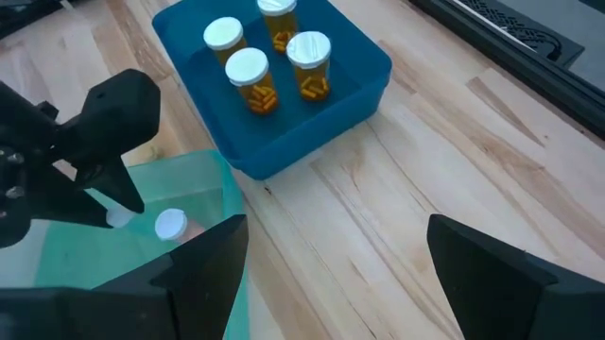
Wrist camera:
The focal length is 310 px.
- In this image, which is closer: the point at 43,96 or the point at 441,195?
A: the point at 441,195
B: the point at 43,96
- A
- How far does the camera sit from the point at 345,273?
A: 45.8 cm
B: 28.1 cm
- B
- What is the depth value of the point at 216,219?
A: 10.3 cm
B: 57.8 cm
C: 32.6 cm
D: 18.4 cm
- C
